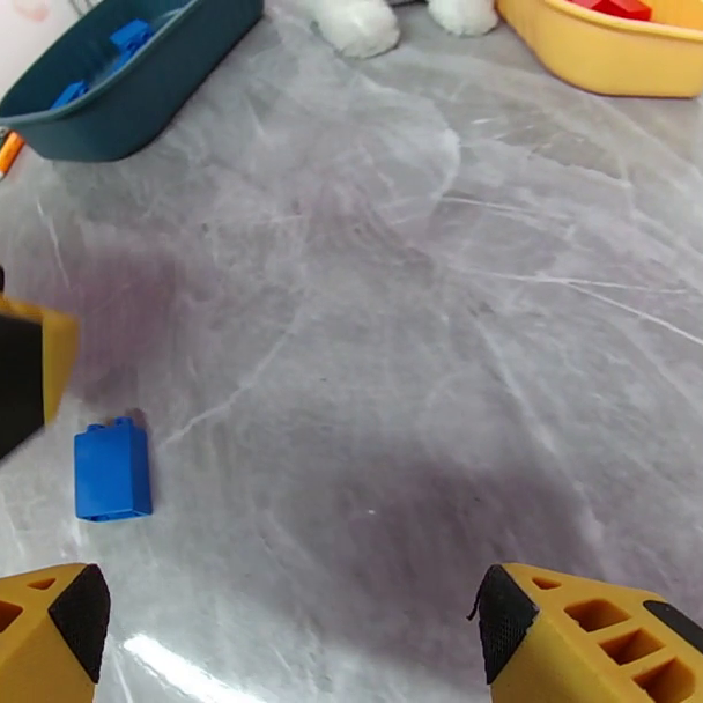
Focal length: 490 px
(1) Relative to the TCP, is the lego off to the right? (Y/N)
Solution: N
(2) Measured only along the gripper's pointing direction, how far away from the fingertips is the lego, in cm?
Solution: about 9.0cm
